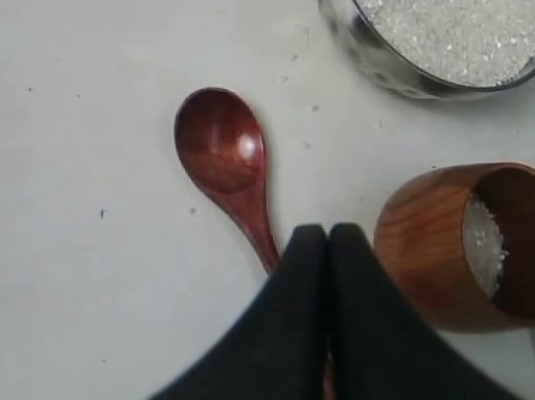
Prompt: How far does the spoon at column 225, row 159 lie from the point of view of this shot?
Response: Estimated at 10.9 in.

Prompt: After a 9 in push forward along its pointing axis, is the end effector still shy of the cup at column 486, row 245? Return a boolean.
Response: False

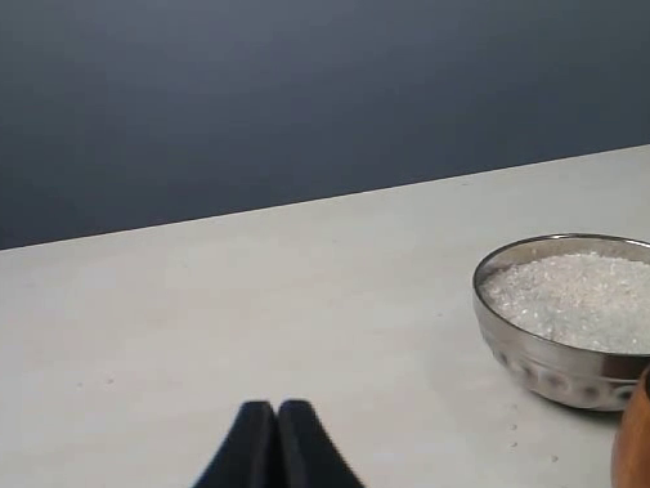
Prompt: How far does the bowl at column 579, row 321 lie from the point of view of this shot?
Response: Estimated at 14.5 in.

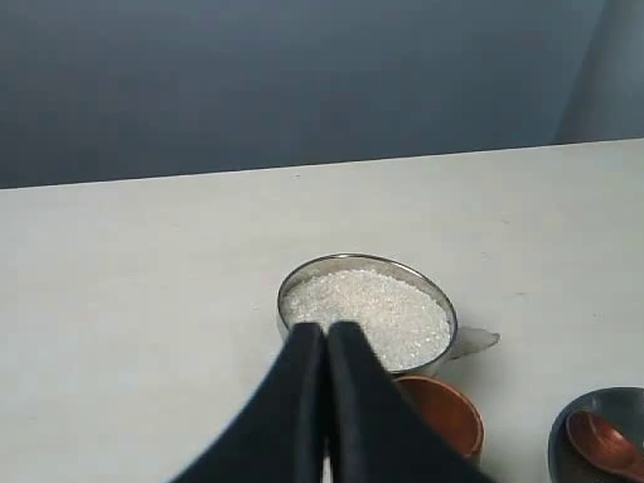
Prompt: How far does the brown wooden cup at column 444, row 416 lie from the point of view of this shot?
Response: Estimated at 15.9 in.

